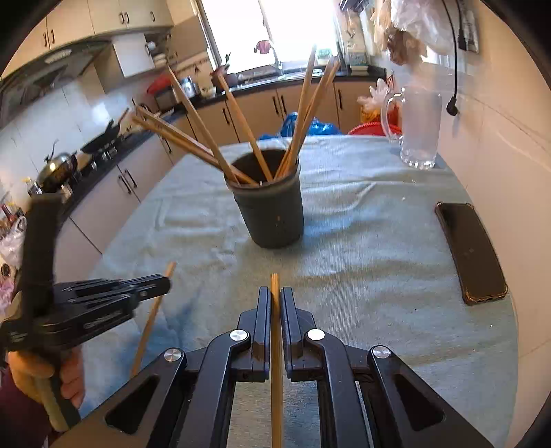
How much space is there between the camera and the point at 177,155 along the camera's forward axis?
1321mm

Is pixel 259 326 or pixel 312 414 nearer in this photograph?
pixel 259 326

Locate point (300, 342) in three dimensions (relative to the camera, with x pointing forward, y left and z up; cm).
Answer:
(7.7, -1.2, -4.2)

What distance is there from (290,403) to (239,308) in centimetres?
11.6

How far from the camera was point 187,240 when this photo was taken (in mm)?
318

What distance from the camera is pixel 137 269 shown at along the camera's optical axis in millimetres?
298

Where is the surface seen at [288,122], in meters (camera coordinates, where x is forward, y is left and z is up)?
(0.837, -0.073, 0.513)

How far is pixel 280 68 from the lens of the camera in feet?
4.231

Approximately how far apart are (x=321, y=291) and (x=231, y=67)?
1.890m

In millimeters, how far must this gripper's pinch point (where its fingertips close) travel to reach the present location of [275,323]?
18

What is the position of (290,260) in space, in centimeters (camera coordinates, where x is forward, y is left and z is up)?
(25.1, -2.3, -2.7)

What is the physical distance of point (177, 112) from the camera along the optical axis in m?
1.249

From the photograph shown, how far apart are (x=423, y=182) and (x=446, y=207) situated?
0.075 meters

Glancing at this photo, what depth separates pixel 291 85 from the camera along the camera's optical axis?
1.076 metres

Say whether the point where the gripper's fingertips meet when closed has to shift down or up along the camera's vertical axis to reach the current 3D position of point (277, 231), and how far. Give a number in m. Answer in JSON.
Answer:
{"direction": "up", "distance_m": 0.044}

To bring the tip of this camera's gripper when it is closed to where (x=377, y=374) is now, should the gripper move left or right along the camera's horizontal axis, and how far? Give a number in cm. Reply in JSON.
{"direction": "right", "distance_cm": 3.5}

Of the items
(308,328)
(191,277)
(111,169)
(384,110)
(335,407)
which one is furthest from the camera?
(111,169)

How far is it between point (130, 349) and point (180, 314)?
3.72 inches

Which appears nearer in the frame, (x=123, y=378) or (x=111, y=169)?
(x=123, y=378)

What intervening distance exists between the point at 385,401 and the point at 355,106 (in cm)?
144.4

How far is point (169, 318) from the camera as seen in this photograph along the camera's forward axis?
0.229 metres

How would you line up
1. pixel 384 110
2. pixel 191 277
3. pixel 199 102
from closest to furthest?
pixel 191 277
pixel 384 110
pixel 199 102

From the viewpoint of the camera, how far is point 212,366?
0.061 m

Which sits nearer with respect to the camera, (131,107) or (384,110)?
(384,110)

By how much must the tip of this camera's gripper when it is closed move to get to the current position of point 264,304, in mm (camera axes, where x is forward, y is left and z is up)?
(-26, 5, 3)

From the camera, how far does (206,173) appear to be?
18.31 inches

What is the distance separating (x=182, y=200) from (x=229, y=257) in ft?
0.704
